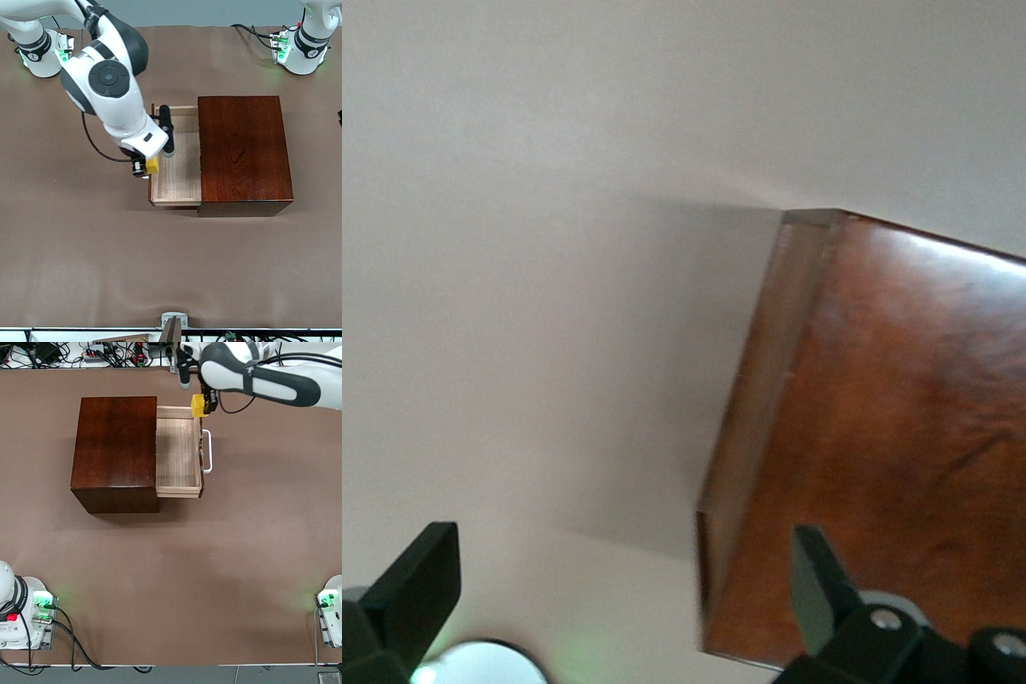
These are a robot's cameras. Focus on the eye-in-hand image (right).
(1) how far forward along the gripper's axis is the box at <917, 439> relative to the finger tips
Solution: 22.1 cm.
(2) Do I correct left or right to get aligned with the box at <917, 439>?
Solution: Right.
